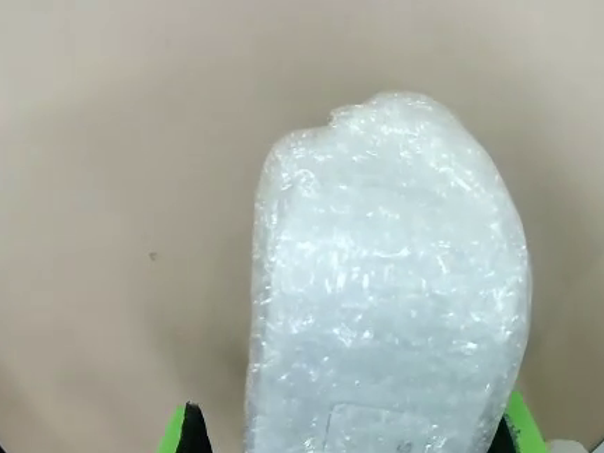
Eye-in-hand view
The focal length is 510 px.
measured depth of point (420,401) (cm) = 9.7
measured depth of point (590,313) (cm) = 15.9
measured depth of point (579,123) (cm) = 14.2
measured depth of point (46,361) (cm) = 21.3
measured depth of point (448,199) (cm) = 9.4
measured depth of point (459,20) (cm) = 14.0
